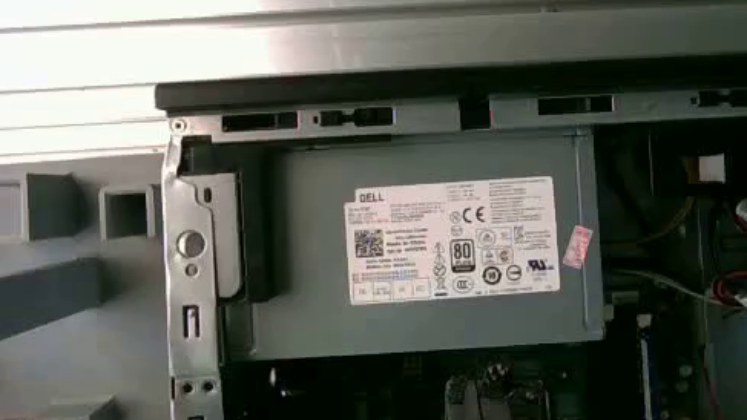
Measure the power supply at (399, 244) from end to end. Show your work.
True size ≈ 12.5 cm
Edge pixels: (246, 252), (592, 234)
Size in the image = √((592 − 246)² + (252 − 234)²) = 346 px
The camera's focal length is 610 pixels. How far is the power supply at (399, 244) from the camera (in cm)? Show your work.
Distance = focal length × true size / size in the image = 610 × 12.5 / 346 = 22.0 cm
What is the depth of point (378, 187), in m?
0.223
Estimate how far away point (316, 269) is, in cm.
22.2
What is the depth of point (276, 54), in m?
0.382
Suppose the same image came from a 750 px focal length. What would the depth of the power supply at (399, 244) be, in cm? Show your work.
Distance = focal length × true size / size in the image = 750 × 12.5 / 346 = 27.1 cm
